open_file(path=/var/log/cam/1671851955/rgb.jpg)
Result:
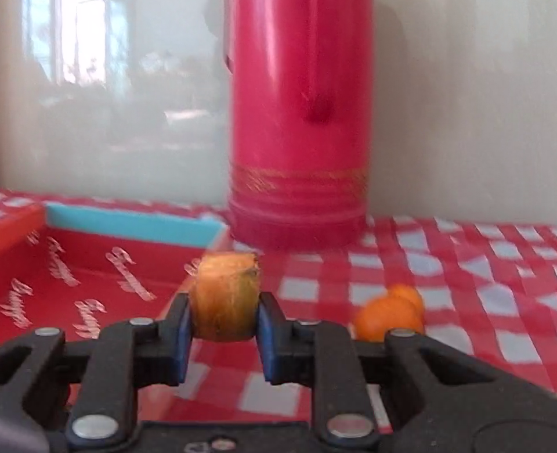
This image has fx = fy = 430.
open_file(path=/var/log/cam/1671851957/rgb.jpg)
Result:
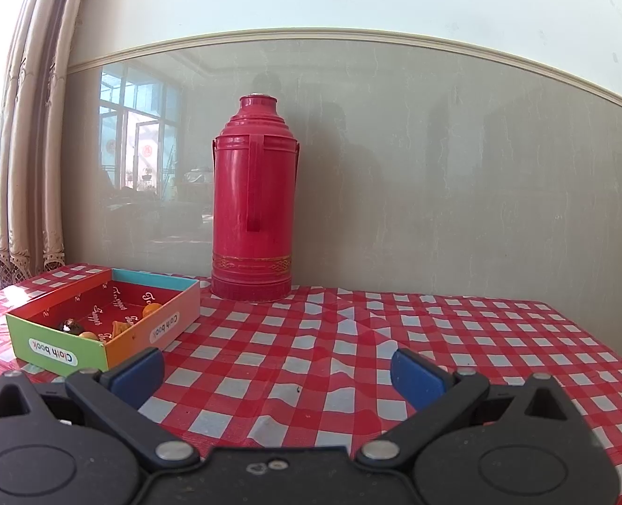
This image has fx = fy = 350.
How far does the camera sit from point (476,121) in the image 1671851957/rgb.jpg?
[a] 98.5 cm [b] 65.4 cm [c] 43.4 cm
b
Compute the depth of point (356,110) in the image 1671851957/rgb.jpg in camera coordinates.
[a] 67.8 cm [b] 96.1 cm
a
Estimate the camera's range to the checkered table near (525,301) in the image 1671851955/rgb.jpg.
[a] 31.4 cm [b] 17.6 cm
a
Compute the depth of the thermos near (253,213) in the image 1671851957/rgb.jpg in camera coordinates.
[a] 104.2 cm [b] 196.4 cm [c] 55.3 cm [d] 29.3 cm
c
